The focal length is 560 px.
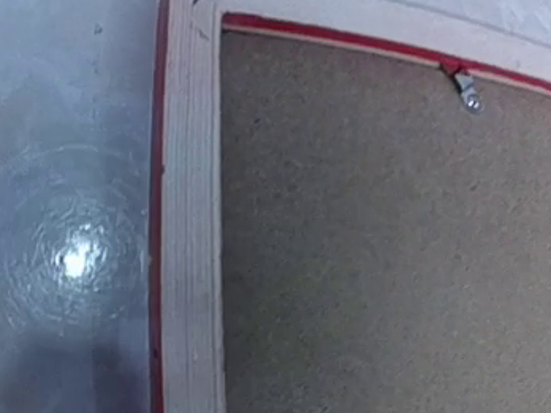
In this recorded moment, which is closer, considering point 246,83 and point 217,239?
point 217,239

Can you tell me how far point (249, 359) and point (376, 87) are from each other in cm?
9.3

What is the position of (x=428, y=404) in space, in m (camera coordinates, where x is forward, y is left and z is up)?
(0.154, -0.046, -0.058)

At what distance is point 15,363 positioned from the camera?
12.8 centimetres

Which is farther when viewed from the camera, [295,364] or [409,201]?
[409,201]

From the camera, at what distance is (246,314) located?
14.3 centimetres

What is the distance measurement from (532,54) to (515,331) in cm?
10.4

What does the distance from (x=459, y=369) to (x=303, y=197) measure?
0.072 m

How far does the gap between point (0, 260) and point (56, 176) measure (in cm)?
2.7

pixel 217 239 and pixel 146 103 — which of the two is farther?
pixel 146 103

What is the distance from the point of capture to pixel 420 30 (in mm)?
176

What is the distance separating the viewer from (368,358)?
0.497 ft

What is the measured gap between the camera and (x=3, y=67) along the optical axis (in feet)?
0.472

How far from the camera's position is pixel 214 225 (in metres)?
0.134

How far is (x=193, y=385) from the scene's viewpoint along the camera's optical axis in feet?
0.402

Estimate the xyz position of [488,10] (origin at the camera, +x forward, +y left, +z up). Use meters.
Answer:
(0.216, -0.090, 0.084)

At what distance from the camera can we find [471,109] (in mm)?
186

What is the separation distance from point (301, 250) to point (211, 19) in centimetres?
6.9

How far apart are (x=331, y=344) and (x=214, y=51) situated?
85 millimetres

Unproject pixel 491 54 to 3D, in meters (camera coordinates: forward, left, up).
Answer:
(0.185, -0.077, 0.055)

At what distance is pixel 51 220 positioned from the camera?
0.140 m
